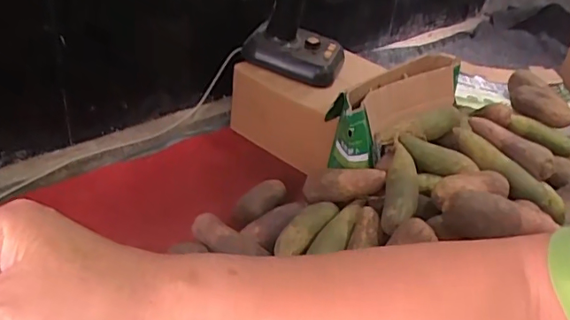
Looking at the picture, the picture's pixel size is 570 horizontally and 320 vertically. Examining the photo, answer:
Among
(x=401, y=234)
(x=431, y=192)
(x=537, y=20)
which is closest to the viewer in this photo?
(x=401, y=234)

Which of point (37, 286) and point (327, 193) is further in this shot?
point (327, 193)

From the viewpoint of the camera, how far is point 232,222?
106.7 centimetres

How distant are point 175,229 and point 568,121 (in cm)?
102.9

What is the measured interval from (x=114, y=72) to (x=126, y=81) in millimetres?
41

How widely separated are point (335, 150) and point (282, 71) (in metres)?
0.318

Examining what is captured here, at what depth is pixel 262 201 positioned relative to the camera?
1034mm

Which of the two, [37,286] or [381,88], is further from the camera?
[381,88]

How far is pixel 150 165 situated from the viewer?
1.130m

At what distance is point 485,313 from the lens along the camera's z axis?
0.233 metres

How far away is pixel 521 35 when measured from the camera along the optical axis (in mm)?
2160

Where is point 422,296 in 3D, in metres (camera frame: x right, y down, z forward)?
(0.064, 0.063, 0.234)

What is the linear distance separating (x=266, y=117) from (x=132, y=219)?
1.285ft

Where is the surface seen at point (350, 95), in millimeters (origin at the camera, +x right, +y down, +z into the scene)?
(131, -130, 1023)

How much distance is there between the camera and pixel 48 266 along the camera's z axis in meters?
0.219

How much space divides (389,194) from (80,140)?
0.724 meters

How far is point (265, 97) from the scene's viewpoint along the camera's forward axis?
1.192 m

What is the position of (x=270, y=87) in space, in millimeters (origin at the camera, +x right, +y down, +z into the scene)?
(-34, -170, 1194)

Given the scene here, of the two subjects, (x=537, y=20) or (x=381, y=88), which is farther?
(x=537, y=20)

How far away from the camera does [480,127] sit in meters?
1.063

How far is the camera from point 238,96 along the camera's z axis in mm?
1294

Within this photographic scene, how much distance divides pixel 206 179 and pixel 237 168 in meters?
0.095

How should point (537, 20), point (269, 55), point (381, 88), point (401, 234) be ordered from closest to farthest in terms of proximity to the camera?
point (401, 234) < point (381, 88) < point (269, 55) < point (537, 20)
